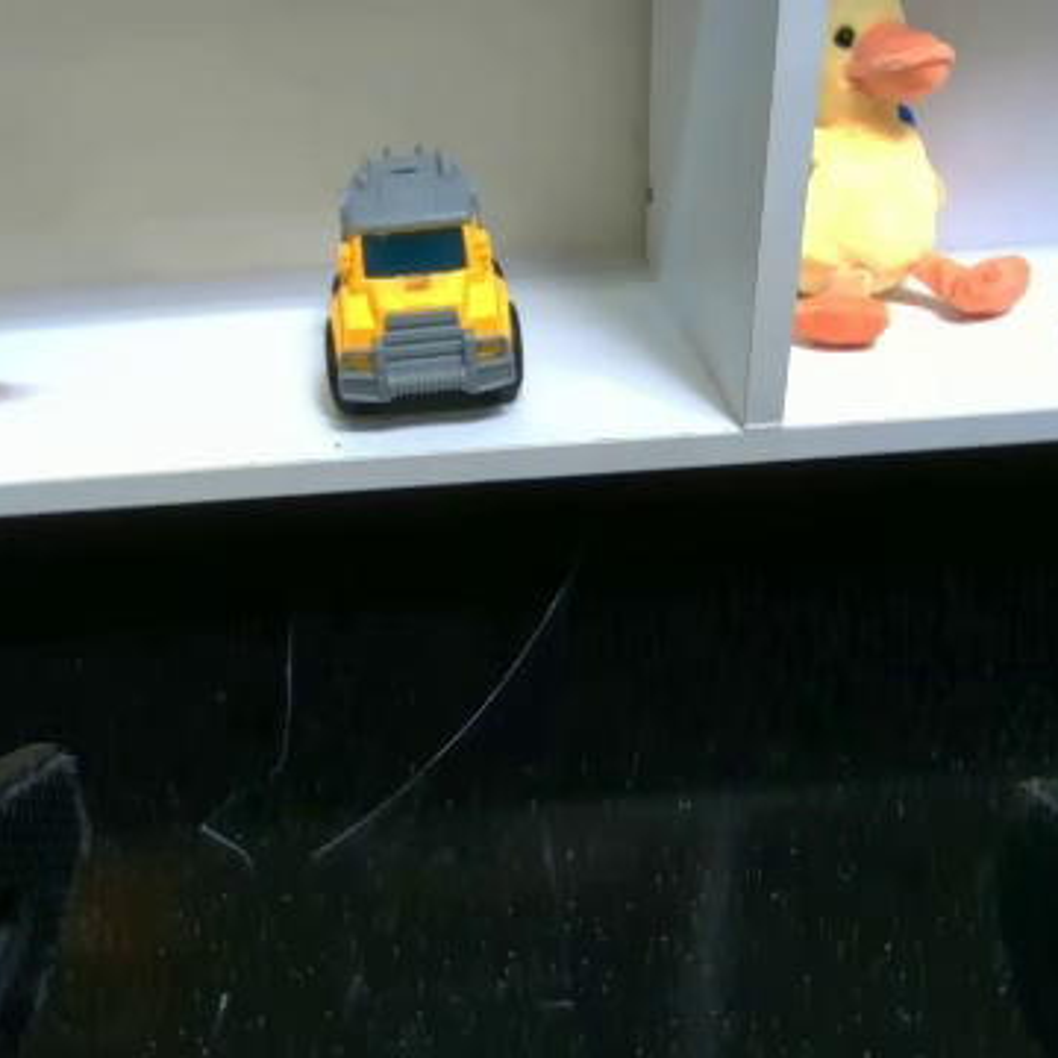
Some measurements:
For a 0.03 meters opening, is the truck near (421, 286) narrow enough?
[A] No [B] Yes
[A] No
Length of the straight line joining the truck near (421, 286) and the divider near (724, 204)?
[A] 0.101 meters [B] 0.029 meters [C] 0.015 meters [D] 0.054 meters
[A] 0.101 meters
